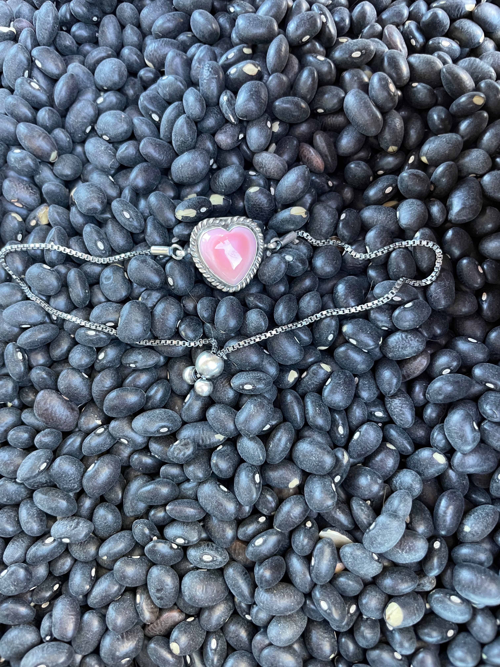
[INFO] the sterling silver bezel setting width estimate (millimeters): 19
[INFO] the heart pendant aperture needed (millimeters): 19
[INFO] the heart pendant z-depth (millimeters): 139
